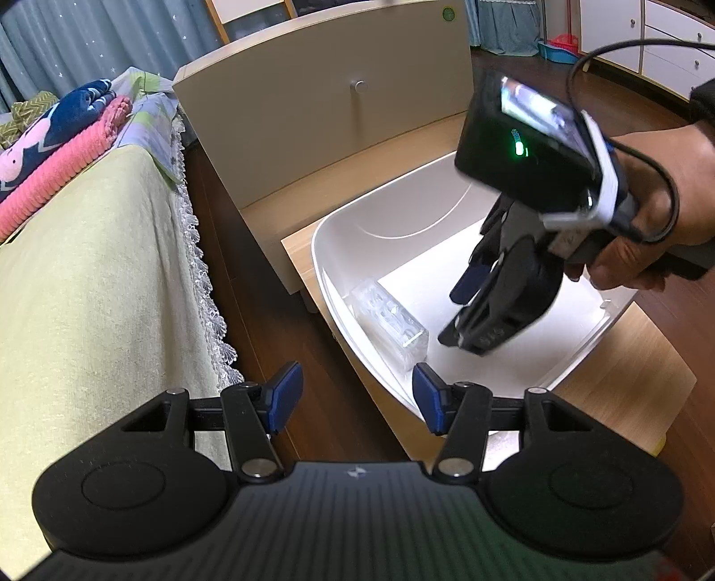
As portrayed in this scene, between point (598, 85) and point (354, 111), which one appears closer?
point (354, 111)

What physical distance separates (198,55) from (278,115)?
135.8 cm

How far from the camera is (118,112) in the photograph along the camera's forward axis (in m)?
0.60

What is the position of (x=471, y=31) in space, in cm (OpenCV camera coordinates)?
(68.7, -161.6, 151.1)

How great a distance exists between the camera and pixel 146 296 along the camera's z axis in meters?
0.29

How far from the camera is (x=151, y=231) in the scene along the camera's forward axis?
38.5 centimetres

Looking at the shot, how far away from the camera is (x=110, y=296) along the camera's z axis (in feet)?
0.77

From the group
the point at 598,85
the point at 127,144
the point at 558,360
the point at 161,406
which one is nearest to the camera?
the point at 161,406

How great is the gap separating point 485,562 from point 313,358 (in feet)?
1.84

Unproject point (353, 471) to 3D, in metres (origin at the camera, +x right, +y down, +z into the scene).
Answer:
(-0.001, 0.036, 0.061)

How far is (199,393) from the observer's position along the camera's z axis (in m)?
0.33

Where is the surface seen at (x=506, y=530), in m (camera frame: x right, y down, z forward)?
(0.025, 0.040, 0.042)

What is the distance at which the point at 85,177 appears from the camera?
0.43 meters

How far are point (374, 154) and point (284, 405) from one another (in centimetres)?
41.0

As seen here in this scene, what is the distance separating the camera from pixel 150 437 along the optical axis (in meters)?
0.06

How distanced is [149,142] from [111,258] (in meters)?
0.54

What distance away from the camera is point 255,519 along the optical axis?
0.152 ft

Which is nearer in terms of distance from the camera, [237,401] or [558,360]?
[237,401]

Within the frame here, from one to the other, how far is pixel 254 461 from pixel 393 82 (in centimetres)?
44.7

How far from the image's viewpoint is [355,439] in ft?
1.57

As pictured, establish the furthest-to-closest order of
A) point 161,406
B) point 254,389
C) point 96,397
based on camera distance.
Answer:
point 96,397 > point 254,389 > point 161,406

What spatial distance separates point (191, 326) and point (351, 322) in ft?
0.93

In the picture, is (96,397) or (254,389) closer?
(254,389)
